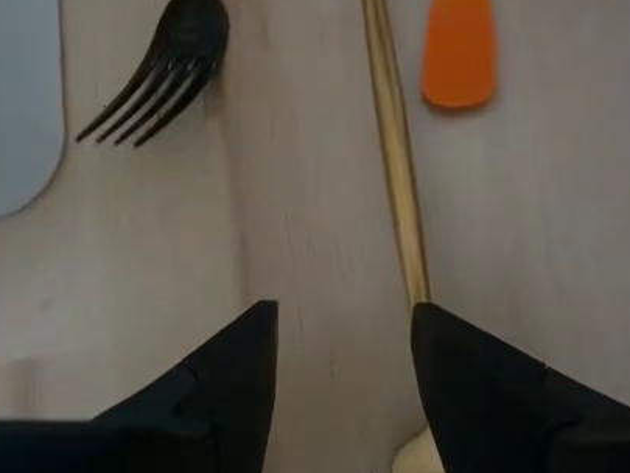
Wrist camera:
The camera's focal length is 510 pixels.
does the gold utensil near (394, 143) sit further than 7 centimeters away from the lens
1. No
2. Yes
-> 2
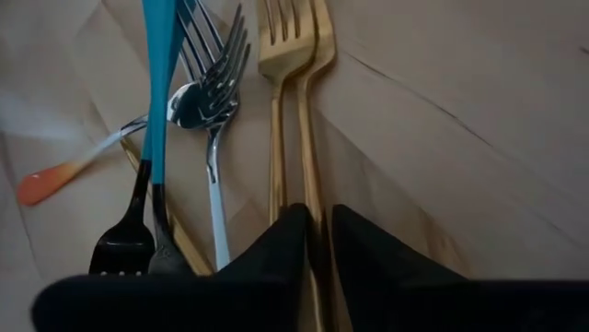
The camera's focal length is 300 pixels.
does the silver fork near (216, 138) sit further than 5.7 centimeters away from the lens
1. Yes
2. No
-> 1
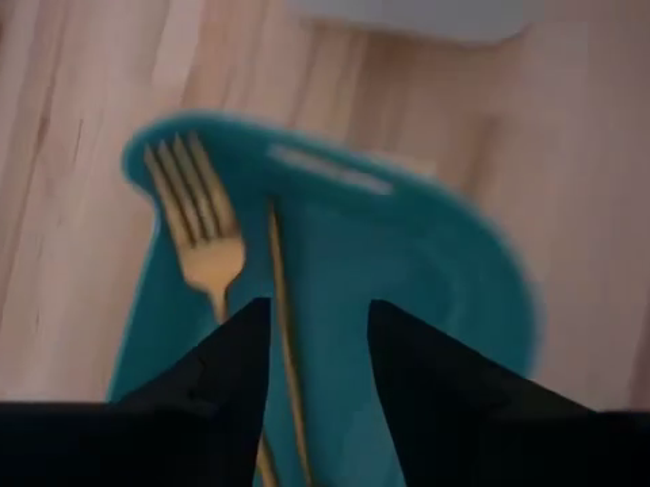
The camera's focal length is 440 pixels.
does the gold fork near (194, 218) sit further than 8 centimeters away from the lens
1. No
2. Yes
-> 2
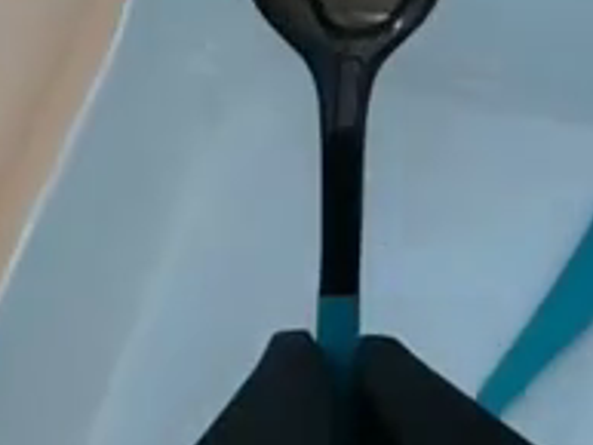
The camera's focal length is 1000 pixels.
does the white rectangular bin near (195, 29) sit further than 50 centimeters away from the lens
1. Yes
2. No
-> 2
